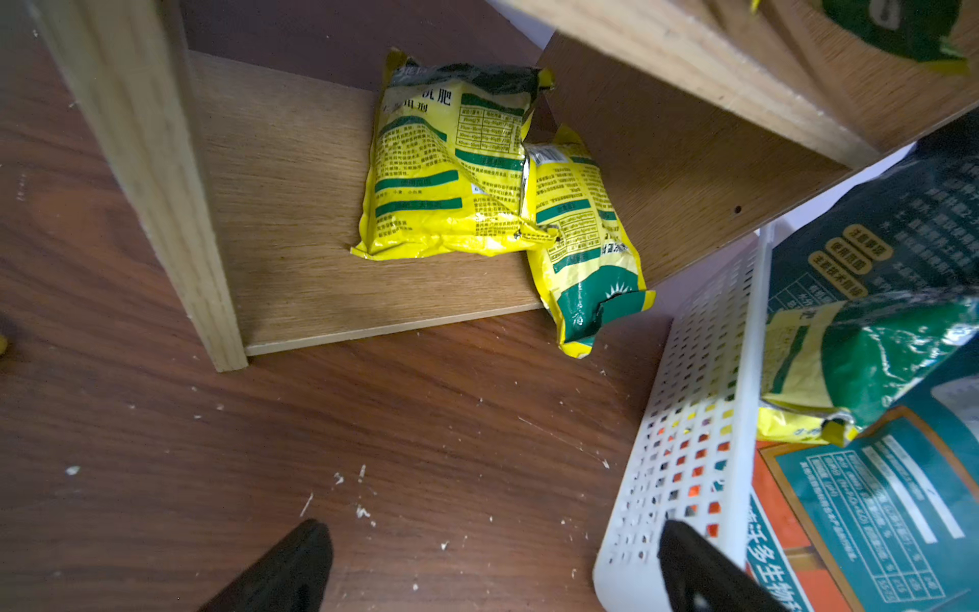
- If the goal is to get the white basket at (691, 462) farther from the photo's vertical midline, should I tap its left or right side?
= left
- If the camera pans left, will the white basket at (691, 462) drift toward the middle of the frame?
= no
